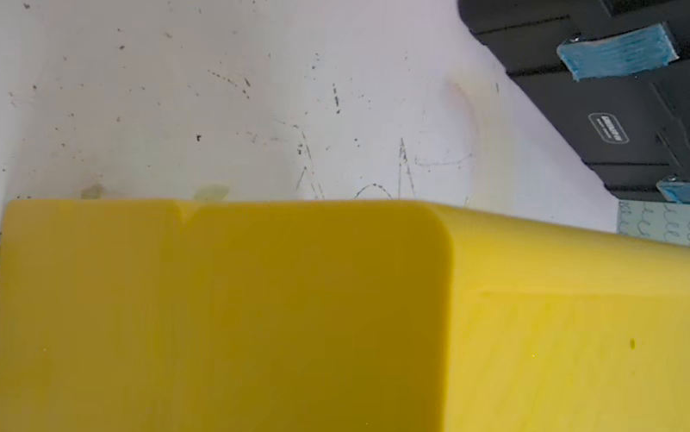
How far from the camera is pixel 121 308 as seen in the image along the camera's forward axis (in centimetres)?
15.9

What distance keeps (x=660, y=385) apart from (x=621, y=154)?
494mm

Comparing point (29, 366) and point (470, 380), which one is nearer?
point (470, 380)

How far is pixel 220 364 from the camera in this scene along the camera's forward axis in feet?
0.42

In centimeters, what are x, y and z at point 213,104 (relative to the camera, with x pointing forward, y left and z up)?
(32.1, 7.6, 6.0)

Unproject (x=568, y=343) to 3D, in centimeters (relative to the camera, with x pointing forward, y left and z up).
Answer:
(13.0, -4.4, -2.4)

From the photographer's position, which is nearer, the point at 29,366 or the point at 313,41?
the point at 29,366

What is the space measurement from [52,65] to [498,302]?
9.14 inches

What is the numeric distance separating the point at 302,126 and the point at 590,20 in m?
0.23

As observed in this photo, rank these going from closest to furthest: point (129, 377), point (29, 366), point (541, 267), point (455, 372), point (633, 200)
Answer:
point (455, 372)
point (541, 267)
point (129, 377)
point (29, 366)
point (633, 200)

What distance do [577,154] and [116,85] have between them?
51.0 cm

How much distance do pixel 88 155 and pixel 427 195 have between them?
278 mm

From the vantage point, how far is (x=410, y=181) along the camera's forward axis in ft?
1.50

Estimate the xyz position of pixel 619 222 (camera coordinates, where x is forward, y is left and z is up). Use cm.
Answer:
(76.6, -31.6, -0.5)

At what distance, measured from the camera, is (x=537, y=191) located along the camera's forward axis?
1.974ft

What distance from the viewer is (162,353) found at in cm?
14.4

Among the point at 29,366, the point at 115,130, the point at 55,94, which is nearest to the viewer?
the point at 29,366

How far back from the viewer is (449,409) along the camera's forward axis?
0.315 ft

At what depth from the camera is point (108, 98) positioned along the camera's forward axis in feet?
0.89

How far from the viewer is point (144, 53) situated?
0.943 ft

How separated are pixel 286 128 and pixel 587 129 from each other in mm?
353

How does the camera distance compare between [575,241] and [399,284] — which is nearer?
[399,284]

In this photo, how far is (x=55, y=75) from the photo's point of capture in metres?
0.25
